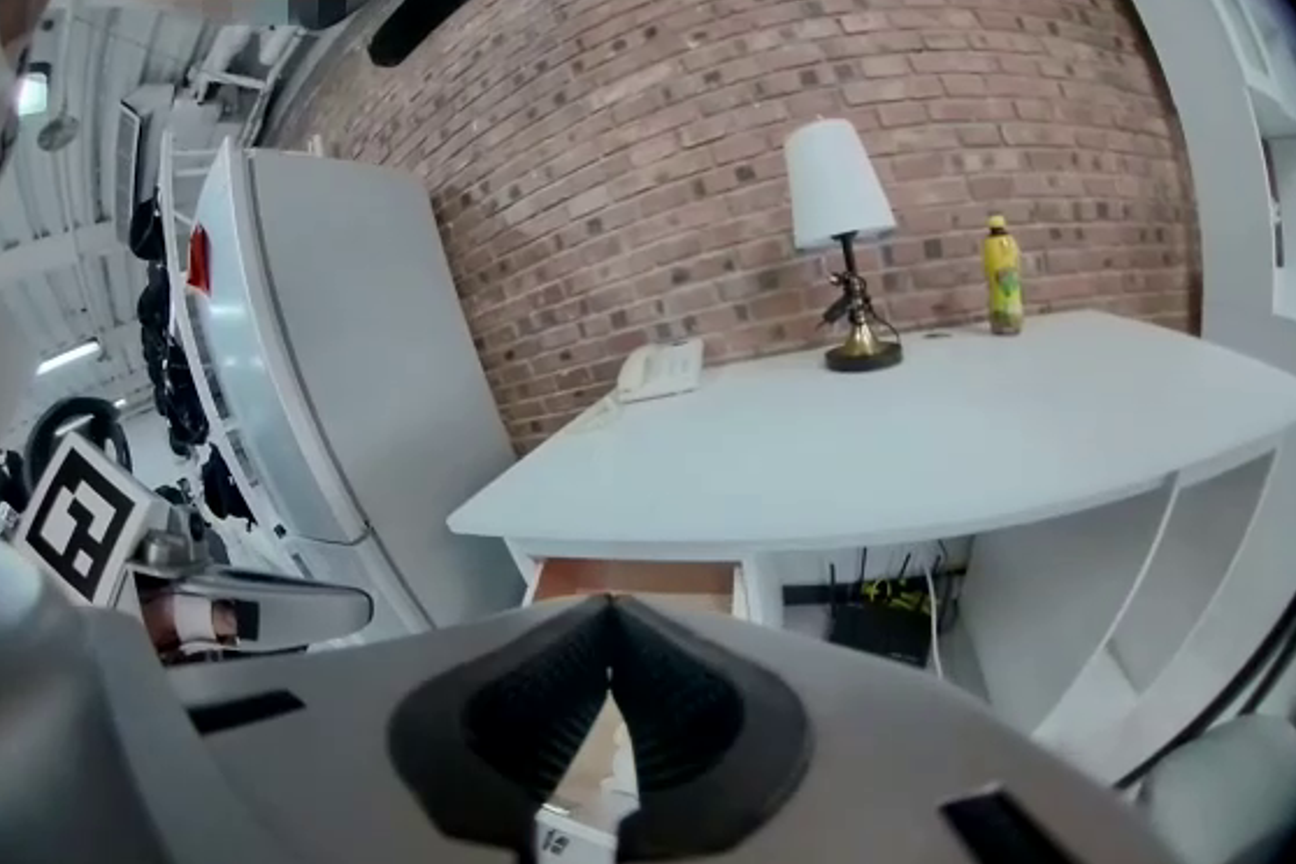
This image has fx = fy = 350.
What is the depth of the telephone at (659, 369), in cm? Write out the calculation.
Actual span ≈ 17.5 cm
Endpoints: (618, 377), (703, 362)
Span in pixels = sqrt((703 - 618)^2 + (377 - 362)^2) = 86 px
Depth = focal length * actual span / span in pixels = 350 * 17.5 / 86 = 71.2 cm
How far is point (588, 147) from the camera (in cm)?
71.1
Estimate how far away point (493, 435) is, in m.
0.98
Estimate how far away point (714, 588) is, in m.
0.44
